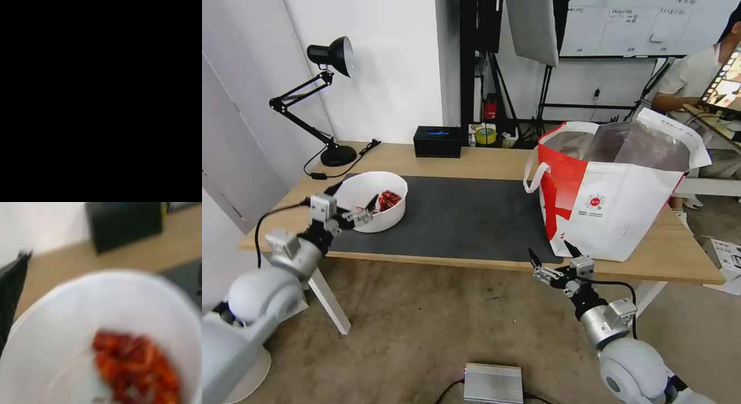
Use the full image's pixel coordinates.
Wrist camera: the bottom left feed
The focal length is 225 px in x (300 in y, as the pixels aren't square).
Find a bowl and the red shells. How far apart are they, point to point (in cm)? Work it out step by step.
Bowl: pixel (67, 361), depth: about 33.5 cm
Red shells: pixel (136, 369), depth: about 29.4 cm
Gap across the image: about 9.5 cm
Depth gap = 33.5 - 29.4 = 4.1 cm
Total distance = sqrt(gap across the image^2 + depth gap^2) = sqrt(9.5^2 + 4.1^2) = 10.3 cm
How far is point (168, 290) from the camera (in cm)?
29.4
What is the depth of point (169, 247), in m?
0.590
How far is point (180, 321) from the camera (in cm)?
27.1
